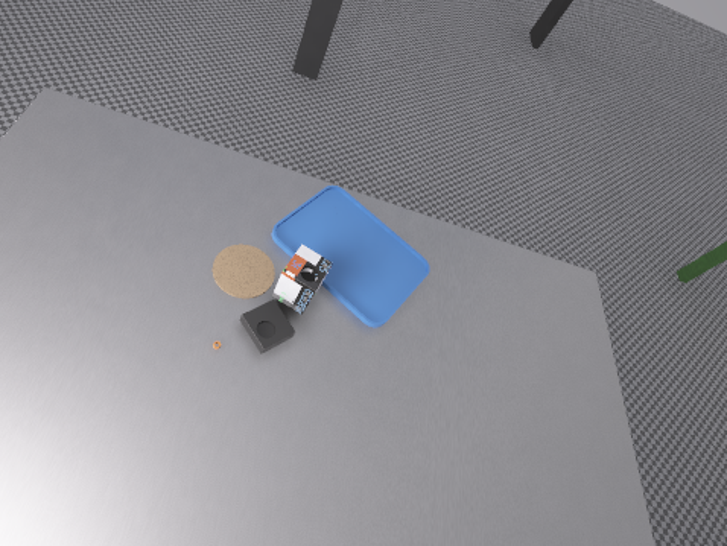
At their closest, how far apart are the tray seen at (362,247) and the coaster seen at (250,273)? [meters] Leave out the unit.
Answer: 0.03
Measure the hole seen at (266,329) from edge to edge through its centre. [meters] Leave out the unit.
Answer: 0.03
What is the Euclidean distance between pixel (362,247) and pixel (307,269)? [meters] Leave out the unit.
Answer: 0.17
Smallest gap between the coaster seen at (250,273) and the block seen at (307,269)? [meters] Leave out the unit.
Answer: 0.01
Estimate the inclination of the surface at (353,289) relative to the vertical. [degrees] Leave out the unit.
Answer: 89
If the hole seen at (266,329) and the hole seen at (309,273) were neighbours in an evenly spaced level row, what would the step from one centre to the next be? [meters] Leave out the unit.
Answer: 0.09
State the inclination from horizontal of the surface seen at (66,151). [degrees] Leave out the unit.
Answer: 0
